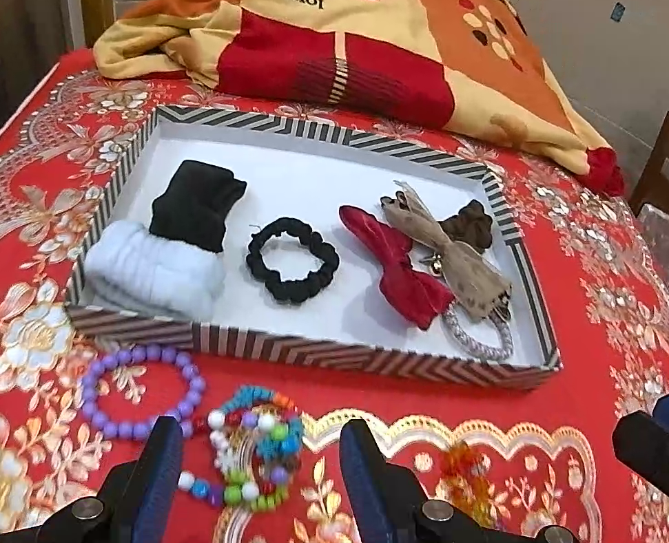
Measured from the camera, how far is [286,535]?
19.1 centimetres

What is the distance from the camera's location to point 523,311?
32.1cm

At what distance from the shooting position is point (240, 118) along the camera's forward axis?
0.362 m

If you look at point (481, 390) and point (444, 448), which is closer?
point (444, 448)

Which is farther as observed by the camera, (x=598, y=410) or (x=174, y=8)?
(x=174, y=8)

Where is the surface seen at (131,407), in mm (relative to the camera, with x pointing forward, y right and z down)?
(211, -113, 75)

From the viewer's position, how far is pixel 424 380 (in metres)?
0.273

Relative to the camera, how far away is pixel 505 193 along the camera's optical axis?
18.00 inches

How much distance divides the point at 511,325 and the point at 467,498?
15.0 centimetres

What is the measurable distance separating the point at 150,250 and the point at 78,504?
0.628ft

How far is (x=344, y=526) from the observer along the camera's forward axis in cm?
20.2

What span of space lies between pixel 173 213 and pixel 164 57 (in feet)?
1.071

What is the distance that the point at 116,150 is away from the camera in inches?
13.63

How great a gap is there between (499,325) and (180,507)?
25.9cm

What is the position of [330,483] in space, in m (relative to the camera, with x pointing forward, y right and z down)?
(0.215, 0.001, 0.116)

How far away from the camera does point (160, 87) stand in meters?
0.431

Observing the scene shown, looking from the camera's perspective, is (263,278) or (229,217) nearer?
(263,278)

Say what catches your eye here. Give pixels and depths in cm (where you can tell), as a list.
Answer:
- purple bead bracelet (141, 393)
- black scrunchie (292, 268): 30.1 cm
- red bow (395, 275): 27.8 cm
- striped tray (320, 354): 23.8 cm
